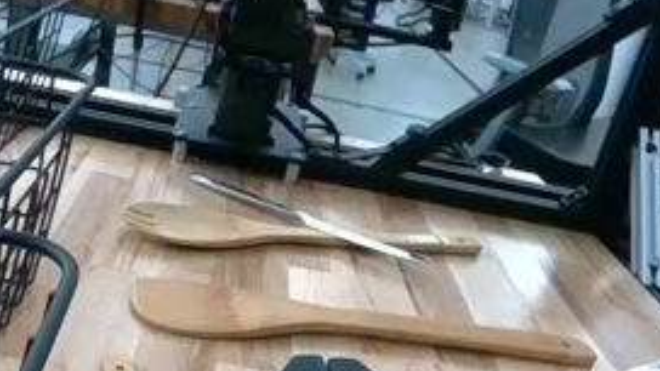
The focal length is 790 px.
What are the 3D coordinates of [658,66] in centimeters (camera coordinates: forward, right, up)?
(77.2, 30.1, 10.7)

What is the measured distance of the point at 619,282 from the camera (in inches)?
28.77

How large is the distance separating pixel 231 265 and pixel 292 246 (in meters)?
0.08

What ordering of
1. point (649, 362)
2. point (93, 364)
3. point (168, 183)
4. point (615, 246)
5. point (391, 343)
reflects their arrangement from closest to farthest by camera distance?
point (93, 364) → point (391, 343) → point (649, 362) → point (168, 183) → point (615, 246)

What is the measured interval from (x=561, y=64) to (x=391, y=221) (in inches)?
8.78

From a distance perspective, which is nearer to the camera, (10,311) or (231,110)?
(10,311)

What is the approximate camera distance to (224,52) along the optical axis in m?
0.74

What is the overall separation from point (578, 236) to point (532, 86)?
0.543 ft

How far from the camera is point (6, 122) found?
74.1 cm

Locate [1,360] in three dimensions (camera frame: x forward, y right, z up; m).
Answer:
(0.368, -0.163, -0.086)

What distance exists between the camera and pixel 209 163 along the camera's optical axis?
776 millimetres

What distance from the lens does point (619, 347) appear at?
597mm

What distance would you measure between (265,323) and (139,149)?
0.35 m

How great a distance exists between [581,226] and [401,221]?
221mm

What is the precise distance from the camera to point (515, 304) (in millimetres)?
630

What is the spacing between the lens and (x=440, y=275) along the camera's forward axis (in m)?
0.65

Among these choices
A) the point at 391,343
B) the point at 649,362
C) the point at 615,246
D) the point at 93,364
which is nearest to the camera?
the point at 93,364

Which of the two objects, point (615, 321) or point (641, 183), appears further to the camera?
point (641, 183)

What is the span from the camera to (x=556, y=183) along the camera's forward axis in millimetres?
926

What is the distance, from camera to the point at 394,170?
83.6 centimetres

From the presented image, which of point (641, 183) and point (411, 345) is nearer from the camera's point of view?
point (411, 345)

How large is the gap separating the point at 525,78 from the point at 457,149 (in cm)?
17.1

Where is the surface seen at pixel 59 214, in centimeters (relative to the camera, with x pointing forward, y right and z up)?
(57.1, -20.2, -2.1)
